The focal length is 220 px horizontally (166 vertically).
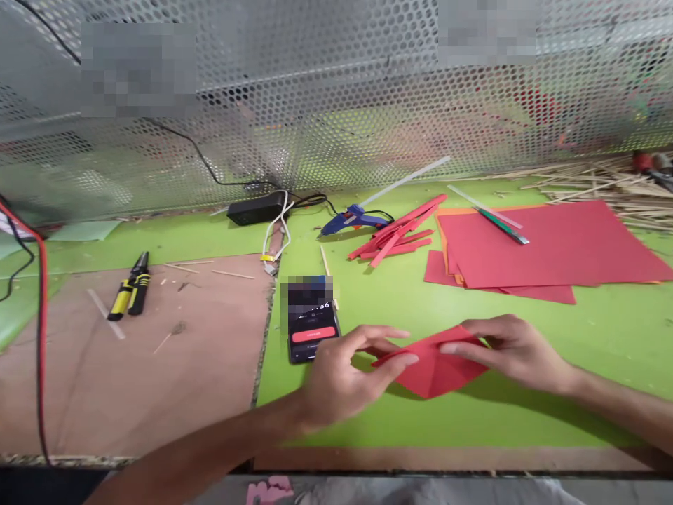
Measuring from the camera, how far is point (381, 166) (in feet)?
7.285

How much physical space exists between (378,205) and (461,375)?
1.401ft

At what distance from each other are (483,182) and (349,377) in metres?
0.585

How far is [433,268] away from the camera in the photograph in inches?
15.02

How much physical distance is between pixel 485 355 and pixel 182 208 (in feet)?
2.589

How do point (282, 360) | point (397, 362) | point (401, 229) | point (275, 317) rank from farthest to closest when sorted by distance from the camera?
point (401, 229) → point (275, 317) → point (282, 360) → point (397, 362)

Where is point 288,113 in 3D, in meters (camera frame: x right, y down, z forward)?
(-0.391, -1.496, 1.833)

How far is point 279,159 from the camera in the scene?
233.9 cm

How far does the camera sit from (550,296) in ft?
1.066

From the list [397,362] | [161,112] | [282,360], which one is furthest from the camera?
[161,112]

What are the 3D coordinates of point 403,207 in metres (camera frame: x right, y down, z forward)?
(0.151, -0.133, 0.492)

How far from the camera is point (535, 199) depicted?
0.445 meters

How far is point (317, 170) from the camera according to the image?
2362mm

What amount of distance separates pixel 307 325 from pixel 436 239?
1.023 ft

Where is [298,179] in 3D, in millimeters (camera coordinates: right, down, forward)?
(-434, -1096, 2557)

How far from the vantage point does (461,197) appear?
485 millimetres

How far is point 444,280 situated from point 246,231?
45.2 centimetres

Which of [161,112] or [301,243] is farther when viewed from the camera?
[161,112]

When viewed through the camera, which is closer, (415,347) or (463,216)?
(415,347)

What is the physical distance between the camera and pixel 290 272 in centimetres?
42.1

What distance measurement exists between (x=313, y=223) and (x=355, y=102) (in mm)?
1849

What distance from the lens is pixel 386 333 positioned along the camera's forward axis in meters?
0.213

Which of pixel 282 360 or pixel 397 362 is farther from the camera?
pixel 282 360
